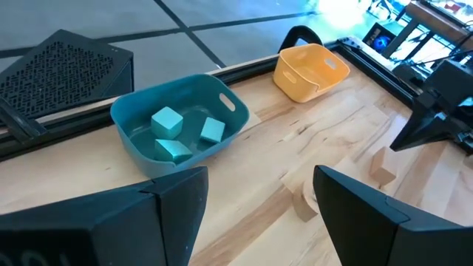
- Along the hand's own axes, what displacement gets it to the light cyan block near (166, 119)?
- 4.1 inches left, then 1.2 inches down, then 7.9 inches forward
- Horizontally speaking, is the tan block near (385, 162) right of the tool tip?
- Yes
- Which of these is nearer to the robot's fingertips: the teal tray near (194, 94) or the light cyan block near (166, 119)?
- The light cyan block
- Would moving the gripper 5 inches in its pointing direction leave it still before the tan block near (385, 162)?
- Yes
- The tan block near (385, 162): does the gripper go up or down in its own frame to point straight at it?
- Down
